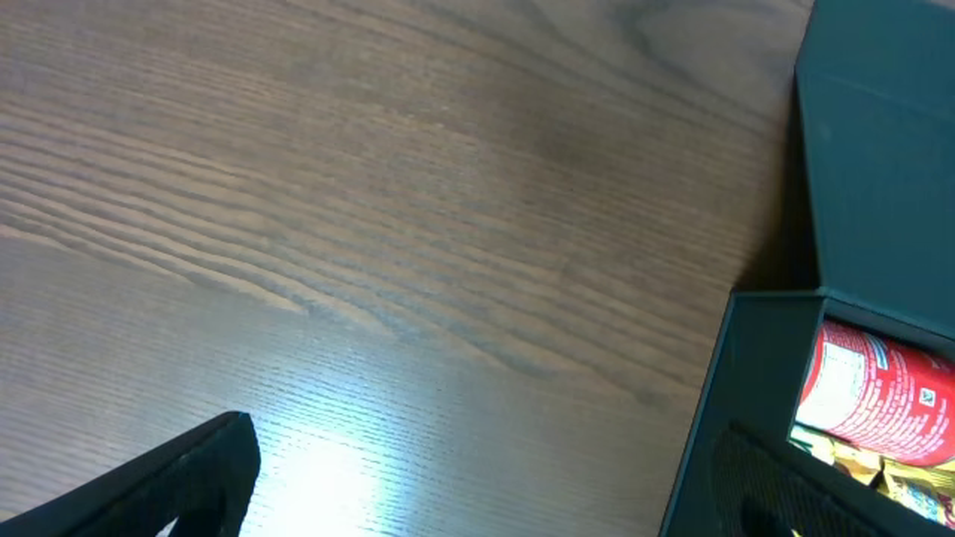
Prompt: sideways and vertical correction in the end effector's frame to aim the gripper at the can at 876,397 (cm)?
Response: right by 21.4 cm, down by 10.4 cm

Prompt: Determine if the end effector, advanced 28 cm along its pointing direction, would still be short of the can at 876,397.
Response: no

